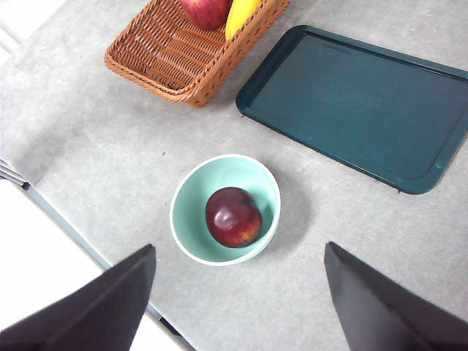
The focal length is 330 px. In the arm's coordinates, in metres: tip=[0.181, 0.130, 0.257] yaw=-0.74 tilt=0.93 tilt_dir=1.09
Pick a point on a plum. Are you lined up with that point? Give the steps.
Plum: at (232, 216)
Going straight down, the gripper lands at: (317, 322)
Gap right in the picture ≈ -0.068 m
Gap up in the picture ≈ 0.094 m
Picture right, in the arm's axes = (cos(yaw), sin(yaw)) = (cos(-0.74), sin(-0.74)) = (0.738, -0.674)
Picture up, in the arm's axes = (-sin(yaw), cos(yaw)) = (0.674, 0.738)
Move = gap right × picture right + gap up × picture up = -0.068 × (0.738, -0.674) + 0.094 × (0.674, 0.738) = (0.013, 0.115) m
New position = tip + move = (0.181, 0.130) + (0.013, 0.115) = (0.194, 0.245) m
Distance to move = √(0.013² + 0.115²) = 0.116 m
Lined up (within 0.02 m)? 0.116 ≥ 0.02, so no
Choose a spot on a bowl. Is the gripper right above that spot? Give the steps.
Bowl: at (192, 197)
Going straight down, the gripper lands at: (317, 322)
Gap right in the picture ≈ -0.128 m
Gap up in the picture ≈ 0.135 m
Picture right, in the arm's axes = (cos(yaw), sin(yaw)) = (cos(-0.74), sin(-0.74)) = (0.738, -0.674)
Picture up, in the arm's axes = (-sin(yaw), cos(yaw)) = (0.674, 0.738)
Move = gap right × picture right + gap up × picture up = -0.128 × (0.738, -0.674) + 0.135 × (0.674, 0.738) = (-0.003, 0.186) m
New position = tip + move = (0.181, 0.130) + (-0.003, 0.186) = (0.178, 0.316) m
Distance to move = √((-0.003)² + 0.186²) = 0.186 m
Lined up (within 0.02 m)? 0.186 ≥ 0.02, so no
